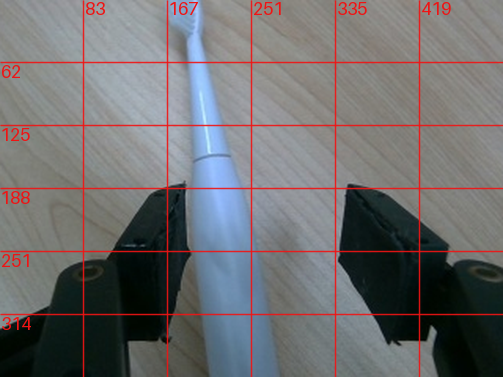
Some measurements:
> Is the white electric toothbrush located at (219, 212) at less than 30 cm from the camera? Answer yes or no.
Yes
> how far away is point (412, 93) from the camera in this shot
About 16.7 cm from the camera.
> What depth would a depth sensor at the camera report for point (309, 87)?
Maybe 16.3 cm.
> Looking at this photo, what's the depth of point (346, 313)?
It's roughly 14.4 cm from the lens.
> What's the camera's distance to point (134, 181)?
Maybe 14.6 cm.
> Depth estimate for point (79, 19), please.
The depth is 15.8 cm.
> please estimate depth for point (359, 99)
Depth: 16.4 cm.
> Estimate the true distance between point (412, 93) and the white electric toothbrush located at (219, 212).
The distance is about 11.3 cm.
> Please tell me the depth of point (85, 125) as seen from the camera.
Maybe 14.9 cm.
